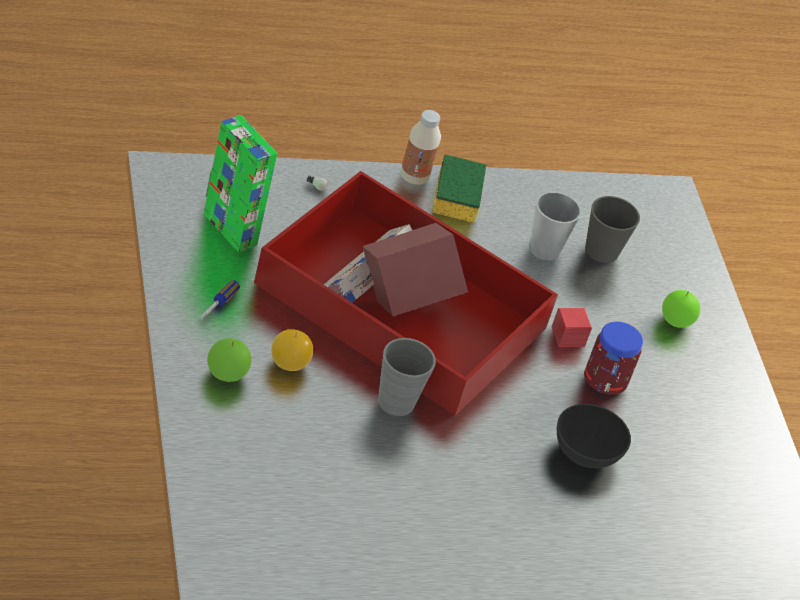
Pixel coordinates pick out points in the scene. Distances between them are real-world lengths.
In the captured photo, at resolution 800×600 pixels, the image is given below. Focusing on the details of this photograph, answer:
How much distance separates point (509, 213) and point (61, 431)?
913 millimetres

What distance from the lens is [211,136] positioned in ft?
14.73

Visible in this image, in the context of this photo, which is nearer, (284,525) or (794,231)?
(284,525)

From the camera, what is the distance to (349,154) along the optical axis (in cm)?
453.9

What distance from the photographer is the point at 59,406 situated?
3.88 metres

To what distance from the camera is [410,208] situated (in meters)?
3.40

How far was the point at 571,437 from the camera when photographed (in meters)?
3.20

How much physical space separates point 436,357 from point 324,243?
0.28 meters

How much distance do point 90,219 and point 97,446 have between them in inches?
23.20

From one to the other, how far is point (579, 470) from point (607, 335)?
0.21 m

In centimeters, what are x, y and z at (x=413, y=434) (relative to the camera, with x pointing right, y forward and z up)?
(2.0, 314.6, -19.6)

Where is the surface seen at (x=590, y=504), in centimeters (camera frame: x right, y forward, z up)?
(27.5, 311.9, -29.5)

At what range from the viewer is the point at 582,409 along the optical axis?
3.20m

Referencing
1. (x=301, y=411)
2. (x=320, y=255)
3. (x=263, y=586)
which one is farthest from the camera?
(x=320, y=255)

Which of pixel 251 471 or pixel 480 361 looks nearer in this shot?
pixel 251 471

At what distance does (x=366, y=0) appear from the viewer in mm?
4940

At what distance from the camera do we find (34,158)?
4.33 m
